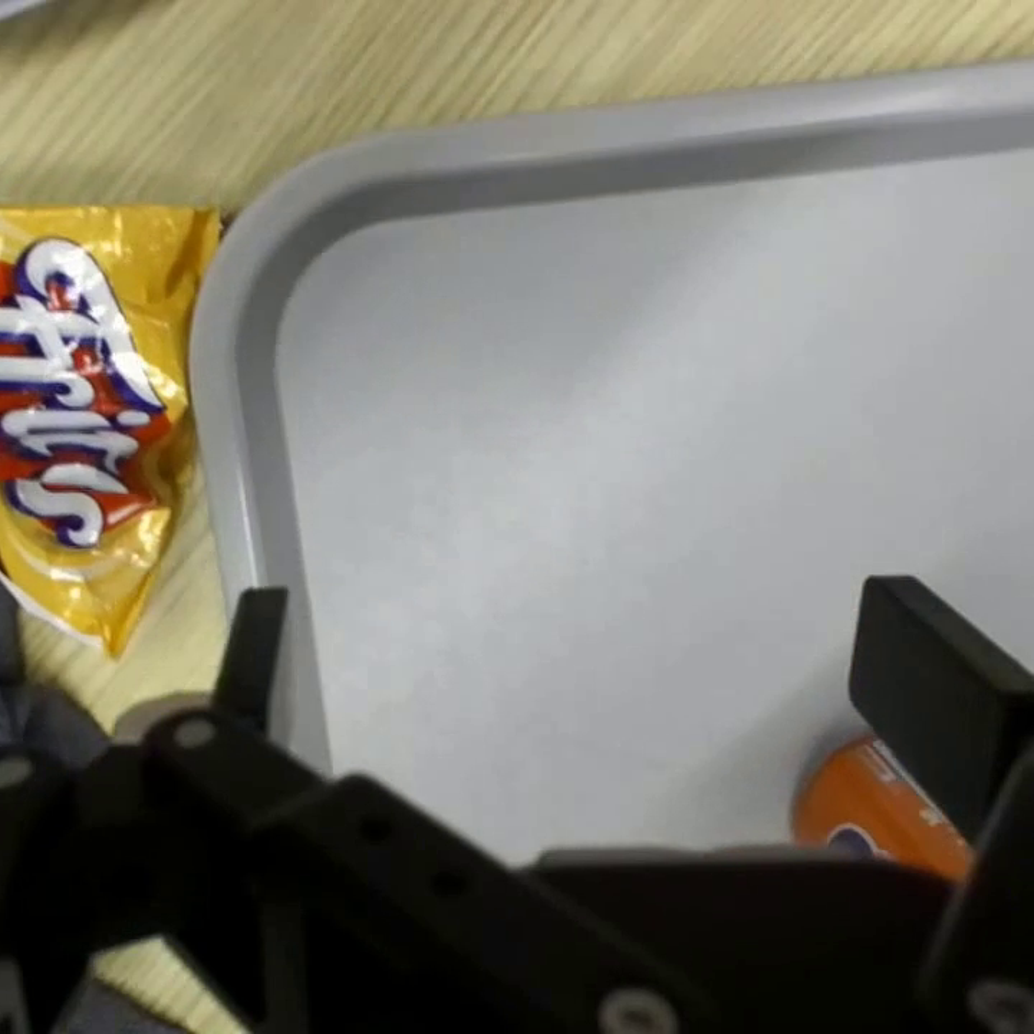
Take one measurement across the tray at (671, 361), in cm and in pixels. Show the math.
Actual size ≈ 19.3 cm
Opposite edges: (726, 95), (799, 772)
Size in the image = √((799 − 726)² + (772 − 95)²) = 681 px
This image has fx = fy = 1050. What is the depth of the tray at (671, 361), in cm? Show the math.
Depth = focal length × actual size ÷ size in the image = 1050 × 19.3 ÷ 681 = 29.8 cm
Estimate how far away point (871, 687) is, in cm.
15.7
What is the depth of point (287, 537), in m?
0.289
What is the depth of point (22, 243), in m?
0.246
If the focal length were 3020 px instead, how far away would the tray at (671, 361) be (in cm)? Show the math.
Depth = focal length × actual size ÷ size in the image = 3020 × 19.3 ÷ 681 = 85.6 cm
